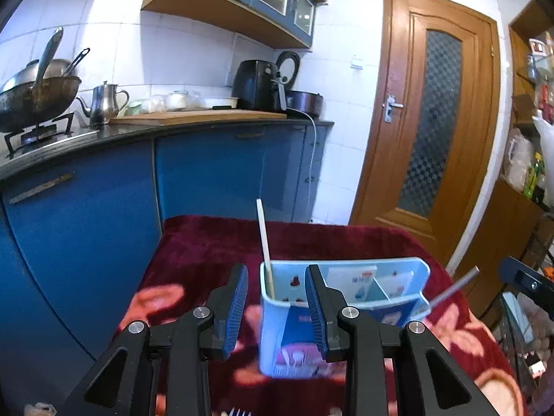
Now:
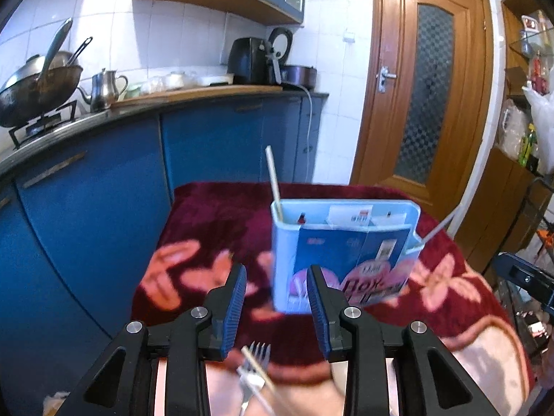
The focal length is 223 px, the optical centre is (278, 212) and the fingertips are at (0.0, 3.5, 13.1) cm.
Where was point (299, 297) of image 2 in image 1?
[287, 365]
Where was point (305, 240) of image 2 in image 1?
[295, 318]
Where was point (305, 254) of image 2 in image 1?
[295, 330]
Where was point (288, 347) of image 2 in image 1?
out of view
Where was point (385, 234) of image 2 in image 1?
[391, 308]
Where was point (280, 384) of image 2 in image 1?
out of view
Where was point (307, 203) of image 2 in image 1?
[303, 264]
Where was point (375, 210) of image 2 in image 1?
[379, 271]
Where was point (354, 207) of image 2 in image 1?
[356, 267]
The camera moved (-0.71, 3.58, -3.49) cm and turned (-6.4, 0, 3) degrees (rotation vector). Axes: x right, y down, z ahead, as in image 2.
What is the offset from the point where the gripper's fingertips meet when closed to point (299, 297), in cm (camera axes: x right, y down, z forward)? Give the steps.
In image 1: (287, 365)
Lens distortion: too large to triangulate
Depth: about 23.1 cm
Right of the camera: about 2.3 cm
Down from the camera: about 9.4 cm
Offset = (right, down, depth) - fingertips = (2.3, 9.4, 23.1) - (0.0, 3.5, 13.1) = (2.3, 5.9, 10.0) cm
Is that point where the fingertips would close? no
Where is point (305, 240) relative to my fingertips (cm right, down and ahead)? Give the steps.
In image 1: (295, 318)
Lens distortion: too large to triangulate
Depth: about 19.8 cm
Right of the camera = (x - centre x) * depth / focal length = (305 - 278) * 19.8 / 223 = 2.4 cm
Down from the camera = (y - centre y) * depth / focal length = (240 - 212) * 19.8 / 223 = 2.5 cm
Offset = (right, down, depth) - fingertips = (2.4, 2.5, 19.8) - (0.0, 3.5, 13.1) = (2.4, -1.0, 6.7) cm
Is that point where the fingertips would close? no
